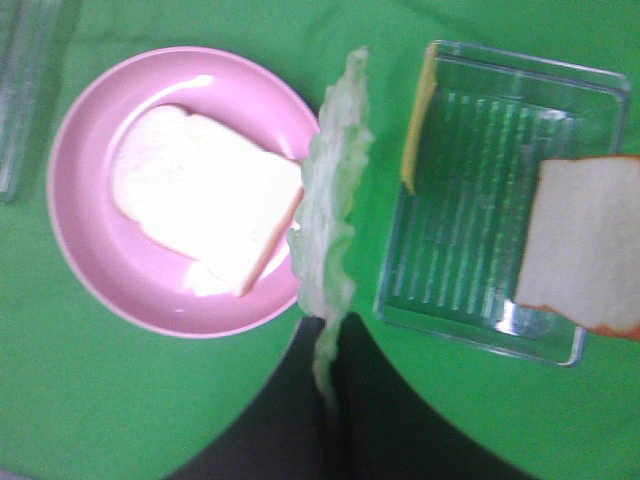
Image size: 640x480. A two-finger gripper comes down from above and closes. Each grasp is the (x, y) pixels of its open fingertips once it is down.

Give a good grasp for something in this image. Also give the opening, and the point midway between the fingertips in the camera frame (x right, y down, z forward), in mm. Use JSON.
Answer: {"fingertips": [[562, 107], [585, 64]], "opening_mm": 35, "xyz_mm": [183, -97, 363]}

